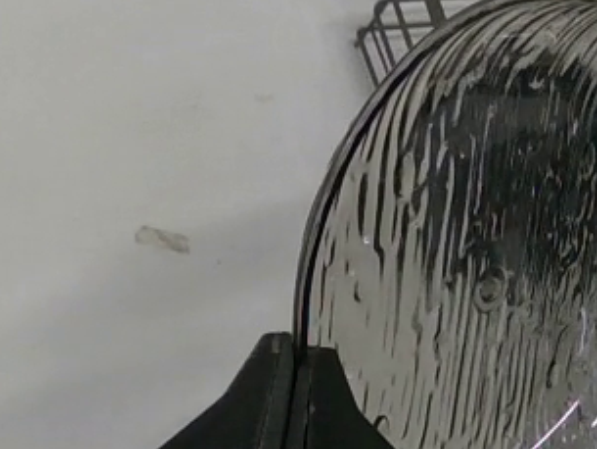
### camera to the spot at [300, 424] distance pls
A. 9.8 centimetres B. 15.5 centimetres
A

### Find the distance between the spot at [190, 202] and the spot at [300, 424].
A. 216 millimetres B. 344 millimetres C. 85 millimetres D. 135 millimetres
B

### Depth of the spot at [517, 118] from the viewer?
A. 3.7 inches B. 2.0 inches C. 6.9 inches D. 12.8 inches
C

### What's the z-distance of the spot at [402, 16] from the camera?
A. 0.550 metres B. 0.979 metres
A

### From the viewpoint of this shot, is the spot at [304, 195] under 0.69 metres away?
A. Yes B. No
A

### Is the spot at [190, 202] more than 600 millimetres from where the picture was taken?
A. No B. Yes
A

